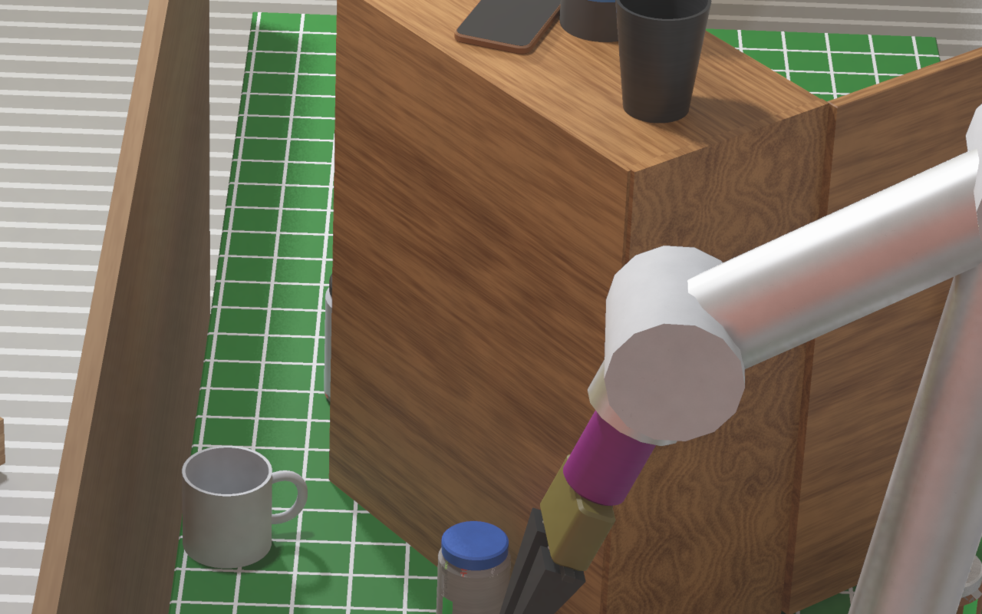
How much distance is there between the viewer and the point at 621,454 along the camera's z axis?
294.9 centimetres

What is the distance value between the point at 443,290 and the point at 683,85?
35.8cm

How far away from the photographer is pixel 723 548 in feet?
11.412

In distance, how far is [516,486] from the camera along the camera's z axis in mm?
3465

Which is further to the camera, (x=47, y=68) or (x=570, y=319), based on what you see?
(x=47, y=68)

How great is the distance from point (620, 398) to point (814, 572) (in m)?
0.732

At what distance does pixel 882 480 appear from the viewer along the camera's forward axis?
140.54 inches

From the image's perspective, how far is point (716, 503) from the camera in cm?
344.2

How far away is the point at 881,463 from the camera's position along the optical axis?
11.669 ft

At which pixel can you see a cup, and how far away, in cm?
(660,55), 320.6 cm

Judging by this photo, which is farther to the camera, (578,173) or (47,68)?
(47,68)

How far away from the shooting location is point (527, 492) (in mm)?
3453

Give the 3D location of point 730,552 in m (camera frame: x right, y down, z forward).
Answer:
(0.222, 0.227, 3.488)

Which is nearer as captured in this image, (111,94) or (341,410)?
(341,410)

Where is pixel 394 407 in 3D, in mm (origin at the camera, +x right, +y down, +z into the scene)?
(-92, 96, 3599)

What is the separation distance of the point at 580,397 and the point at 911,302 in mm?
349

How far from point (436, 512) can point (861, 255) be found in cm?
86.2

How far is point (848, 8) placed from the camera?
6.133 metres
